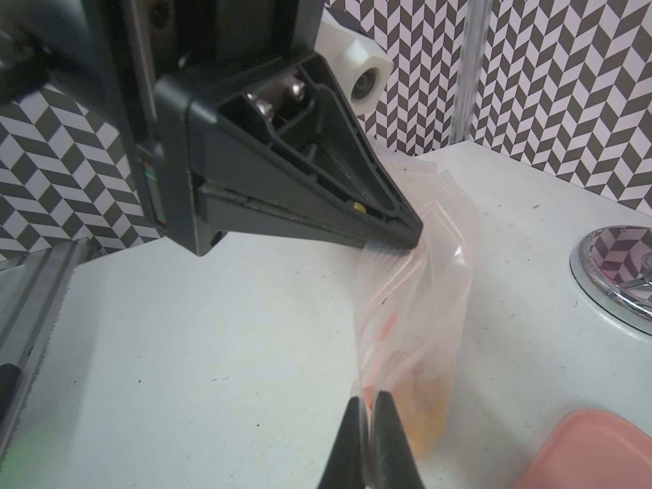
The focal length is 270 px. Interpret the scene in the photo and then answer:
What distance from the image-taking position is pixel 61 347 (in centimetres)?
30.9

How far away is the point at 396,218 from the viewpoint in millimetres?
116

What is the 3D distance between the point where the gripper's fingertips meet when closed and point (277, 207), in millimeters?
75

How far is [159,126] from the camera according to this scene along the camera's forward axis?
0.087 metres

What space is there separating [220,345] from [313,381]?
0.344ft

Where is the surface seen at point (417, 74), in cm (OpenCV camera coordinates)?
(18.8, -32.1, 55.4)

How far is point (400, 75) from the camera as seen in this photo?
541 mm

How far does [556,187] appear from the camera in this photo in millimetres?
441

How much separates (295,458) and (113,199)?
463 millimetres

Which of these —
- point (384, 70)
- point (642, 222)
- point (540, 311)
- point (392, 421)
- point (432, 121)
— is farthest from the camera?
point (432, 121)

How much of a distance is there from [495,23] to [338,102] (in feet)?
1.949

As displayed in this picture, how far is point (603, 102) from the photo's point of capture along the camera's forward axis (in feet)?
1.245

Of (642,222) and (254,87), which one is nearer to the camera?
(254,87)

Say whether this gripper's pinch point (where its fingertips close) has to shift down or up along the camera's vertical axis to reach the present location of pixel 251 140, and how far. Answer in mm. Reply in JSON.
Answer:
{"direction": "up", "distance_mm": 83}

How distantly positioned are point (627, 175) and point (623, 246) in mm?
171

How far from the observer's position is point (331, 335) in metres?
0.273

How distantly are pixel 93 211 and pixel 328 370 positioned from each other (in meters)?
0.453

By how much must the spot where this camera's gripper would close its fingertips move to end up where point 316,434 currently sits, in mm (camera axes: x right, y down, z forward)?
(-19, 83, 116)

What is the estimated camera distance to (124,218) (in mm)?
483

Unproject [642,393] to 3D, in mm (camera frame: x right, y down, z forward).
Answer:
(254, 112, 194)

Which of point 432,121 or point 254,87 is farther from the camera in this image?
point 432,121

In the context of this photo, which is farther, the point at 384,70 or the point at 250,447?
the point at 250,447

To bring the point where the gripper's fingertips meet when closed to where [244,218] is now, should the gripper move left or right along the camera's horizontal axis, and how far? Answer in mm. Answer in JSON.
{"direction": "left", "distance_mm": 43}

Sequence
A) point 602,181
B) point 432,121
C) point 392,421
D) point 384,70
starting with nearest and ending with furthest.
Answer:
point 392,421 < point 384,70 < point 602,181 < point 432,121

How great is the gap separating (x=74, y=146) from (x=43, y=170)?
0.177ft

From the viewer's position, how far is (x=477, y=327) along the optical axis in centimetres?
25.7

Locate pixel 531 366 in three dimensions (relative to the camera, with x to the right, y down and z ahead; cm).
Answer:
(18.0, 10.0, 22.2)
